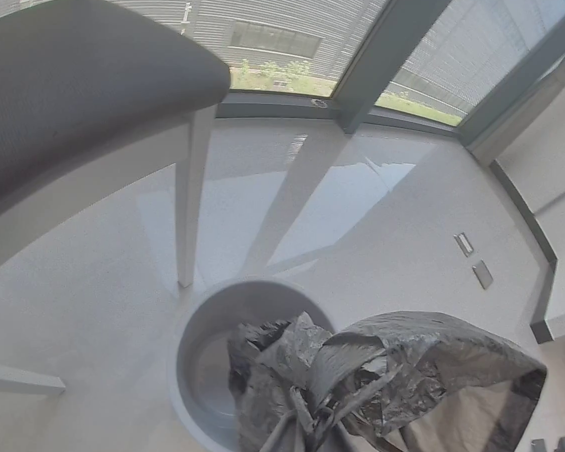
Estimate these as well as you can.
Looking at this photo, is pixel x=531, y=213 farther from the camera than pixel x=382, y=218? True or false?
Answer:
true
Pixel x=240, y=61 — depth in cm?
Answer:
Somewhere near 81.0 cm.
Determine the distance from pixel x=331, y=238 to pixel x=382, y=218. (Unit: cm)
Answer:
Looks like 26.7 cm.
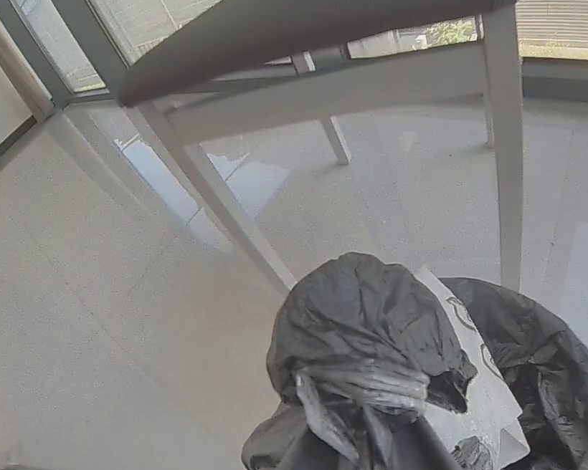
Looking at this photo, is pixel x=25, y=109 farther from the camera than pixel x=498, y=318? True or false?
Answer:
true
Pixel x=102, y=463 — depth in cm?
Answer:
Somewhere near 58.5 cm.
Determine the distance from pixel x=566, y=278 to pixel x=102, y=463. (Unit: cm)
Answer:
Looks like 81.9 cm.
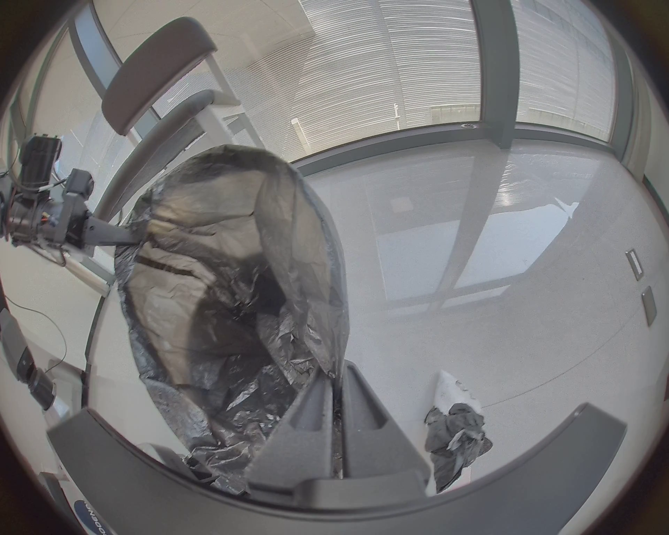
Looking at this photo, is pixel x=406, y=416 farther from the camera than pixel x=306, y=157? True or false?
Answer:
false
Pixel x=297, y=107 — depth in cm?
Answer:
Somewhere near 59.2 cm.
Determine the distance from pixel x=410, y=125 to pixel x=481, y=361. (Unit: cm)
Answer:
Looks like 89.6 cm.
